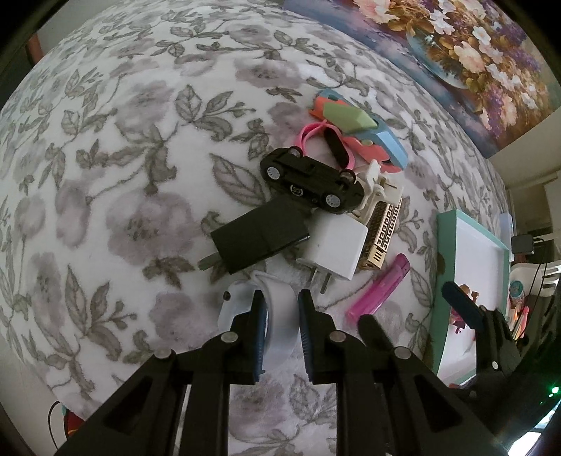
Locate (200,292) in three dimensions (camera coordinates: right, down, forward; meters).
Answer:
(-0.055, 0.035, 0.139)

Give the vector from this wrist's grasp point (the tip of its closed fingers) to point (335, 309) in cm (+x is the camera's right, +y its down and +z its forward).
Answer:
(4.5, 2.1, 3.3)

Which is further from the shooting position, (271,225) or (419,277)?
(419,277)

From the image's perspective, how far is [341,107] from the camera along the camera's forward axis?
0.128m

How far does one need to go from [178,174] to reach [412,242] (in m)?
0.230

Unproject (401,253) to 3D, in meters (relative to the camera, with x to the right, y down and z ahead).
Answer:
(0.117, 0.012, 0.182)

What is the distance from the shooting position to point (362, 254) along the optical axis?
16.8 cm

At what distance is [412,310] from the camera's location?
188 millimetres

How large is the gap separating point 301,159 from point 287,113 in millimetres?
71

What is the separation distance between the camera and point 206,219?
14.7cm

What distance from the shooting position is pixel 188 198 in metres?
0.146

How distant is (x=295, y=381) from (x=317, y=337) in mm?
99

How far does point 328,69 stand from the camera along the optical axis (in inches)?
8.07

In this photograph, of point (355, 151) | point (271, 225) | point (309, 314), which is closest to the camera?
point (309, 314)

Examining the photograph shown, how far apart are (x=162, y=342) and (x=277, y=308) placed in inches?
3.68

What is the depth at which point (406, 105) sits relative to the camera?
0.788 ft

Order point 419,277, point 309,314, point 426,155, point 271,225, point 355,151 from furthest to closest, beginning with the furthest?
point 426,155
point 419,277
point 355,151
point 271,225
point 309,314

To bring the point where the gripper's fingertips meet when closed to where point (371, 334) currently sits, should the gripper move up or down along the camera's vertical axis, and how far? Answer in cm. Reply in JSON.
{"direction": "down", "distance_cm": 2.0}

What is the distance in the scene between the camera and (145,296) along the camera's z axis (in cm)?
12.8

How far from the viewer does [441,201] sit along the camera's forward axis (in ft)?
0.737

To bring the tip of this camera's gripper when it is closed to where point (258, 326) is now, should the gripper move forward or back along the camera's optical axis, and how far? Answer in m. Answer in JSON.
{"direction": "back", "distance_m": 0.043}

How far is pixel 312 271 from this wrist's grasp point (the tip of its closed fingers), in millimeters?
42

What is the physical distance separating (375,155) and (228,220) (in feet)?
0.449

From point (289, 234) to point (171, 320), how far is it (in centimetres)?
10.1

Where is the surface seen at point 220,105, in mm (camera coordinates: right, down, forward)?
(-54, -124, 162)

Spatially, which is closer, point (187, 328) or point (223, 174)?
point (187, 328)

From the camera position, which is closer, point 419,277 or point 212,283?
point 212,283
